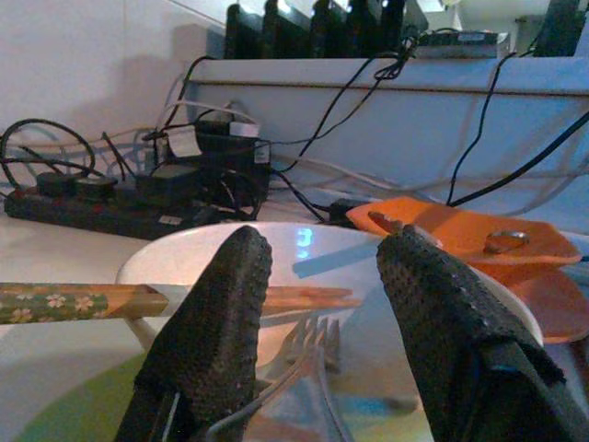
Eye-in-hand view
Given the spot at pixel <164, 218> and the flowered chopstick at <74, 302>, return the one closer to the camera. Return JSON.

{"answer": "flowered chopstick at <74, 302>"}

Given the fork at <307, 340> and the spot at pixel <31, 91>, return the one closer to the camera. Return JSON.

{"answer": "fork at <307, 340>"}

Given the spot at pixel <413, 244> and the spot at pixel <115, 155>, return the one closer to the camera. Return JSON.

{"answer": "spot at pixel <413, 244>"}

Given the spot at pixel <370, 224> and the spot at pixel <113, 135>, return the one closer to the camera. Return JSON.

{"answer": "spot at pixel <370, 224>"}

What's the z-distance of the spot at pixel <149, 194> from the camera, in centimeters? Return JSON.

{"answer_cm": 40.2}

